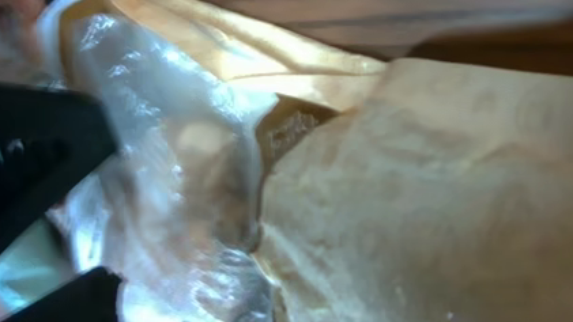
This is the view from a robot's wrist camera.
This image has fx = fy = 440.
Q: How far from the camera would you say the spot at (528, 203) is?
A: 76 mm.
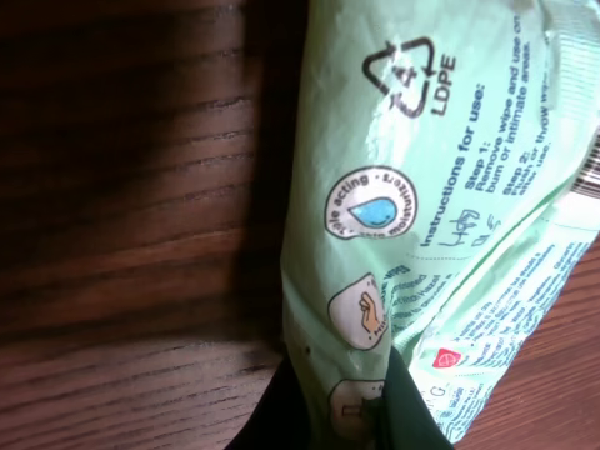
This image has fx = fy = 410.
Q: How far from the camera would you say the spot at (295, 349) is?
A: 70 mm.
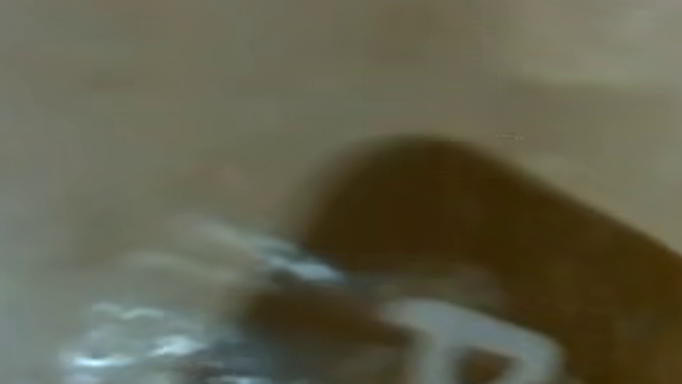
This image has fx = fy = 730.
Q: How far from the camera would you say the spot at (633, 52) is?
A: 68 mm.
